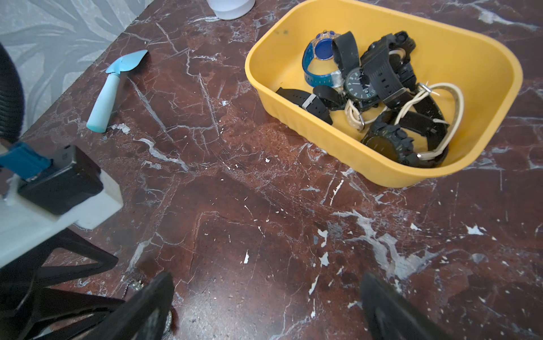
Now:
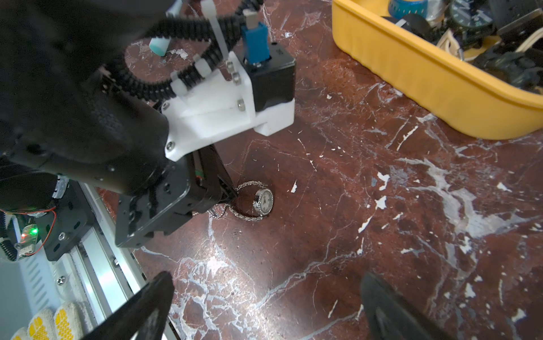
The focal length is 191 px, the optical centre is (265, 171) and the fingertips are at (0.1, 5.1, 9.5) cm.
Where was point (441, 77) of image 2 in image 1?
[345, 147]
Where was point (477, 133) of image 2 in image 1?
[385, 185]
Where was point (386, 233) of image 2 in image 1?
[332, 290]
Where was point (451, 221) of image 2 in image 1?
[382, 267]
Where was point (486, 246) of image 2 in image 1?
[412, 285]
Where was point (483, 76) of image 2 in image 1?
[371, 152]
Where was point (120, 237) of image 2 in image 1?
out of view
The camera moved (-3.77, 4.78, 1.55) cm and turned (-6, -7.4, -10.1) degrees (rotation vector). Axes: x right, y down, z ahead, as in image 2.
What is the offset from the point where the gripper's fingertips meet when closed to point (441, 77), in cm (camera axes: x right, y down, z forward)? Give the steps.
Match in image 1: (345, 147)
Lens distortion: small
Without the rotation = (345, 147) rotated by (6, 7.4, 10.1) degrees = (382, 142)
Parallax in y = 142 - 77 = 65 px
Pixels from centre = 142 - 171 = -29 px
Depth = (focal length * move down - pixels from centre * move ahead) / parallax = (191 * 4.78 - (-29) * 1.55) / 65 = (912.98 - (-44.95)) / 65 = 957.93 / 65 = 14.7 cm
Right of the camera: about 13.6 cm
Down from the camera: about -6.8 cm
From the fingertips = (right, down, depth) - fingertips = (13.6, -6.8, 14.7) - (0.1, 5.1, 9.5) = (13.5, -11.9, 5.2) cm
Is that point where the fingertips would close? no
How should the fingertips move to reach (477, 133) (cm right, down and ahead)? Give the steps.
Match in image 1: (385, 185)
Lens distortion: small
Without the rotation = (385, 185) rotated by (6, 7.4, 10.1) degrees = (418, 190)
Parallax in x = 418 - 477 = -59 px
Pixels from centre = 418 - 265 = 153 px
Depth = (focal length * move right - pixels from centre * move ahead) / parallax = (191 * (-3.77) - 153 * 1.55) / (-59) = (-720.07 - 237.15) / (-59) = -957.22 / (-59) = 16.2 cm
Right of the camera: about 18.1 cm
Down from the camera: about -3.0 cm
From the fingertips = (right, down, depth) - fingertips = (18.1, -3.0, 16.2) - (0.1, 5.1, 9.5) = (18.0, -8.1, 6.7) cm
Is that point where the fingertips would close? no
